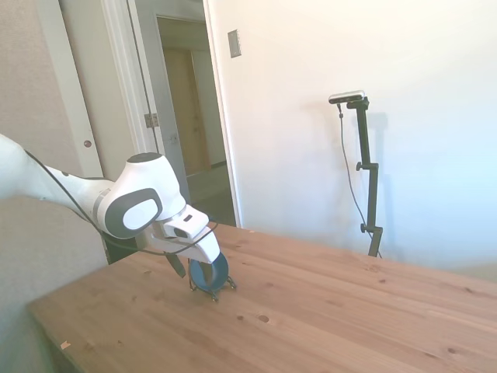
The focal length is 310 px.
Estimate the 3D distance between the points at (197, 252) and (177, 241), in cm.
5.9
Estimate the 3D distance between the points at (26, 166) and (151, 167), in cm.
19.5
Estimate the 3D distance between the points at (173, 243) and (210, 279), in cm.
13.1
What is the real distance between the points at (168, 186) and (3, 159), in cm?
26.9
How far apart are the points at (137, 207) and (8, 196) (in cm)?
18.7
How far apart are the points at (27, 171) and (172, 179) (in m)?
0.239
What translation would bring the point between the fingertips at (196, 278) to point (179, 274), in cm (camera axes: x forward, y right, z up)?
1.0, -4.3, 0.7
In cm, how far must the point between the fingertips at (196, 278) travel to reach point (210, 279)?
5.1
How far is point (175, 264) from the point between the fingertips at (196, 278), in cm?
6.3
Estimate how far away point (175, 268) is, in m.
0.774
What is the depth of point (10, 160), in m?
0.409
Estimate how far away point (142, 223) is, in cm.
56.8
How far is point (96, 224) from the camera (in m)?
0.574
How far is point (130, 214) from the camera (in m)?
0.547
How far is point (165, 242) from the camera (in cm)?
71.4
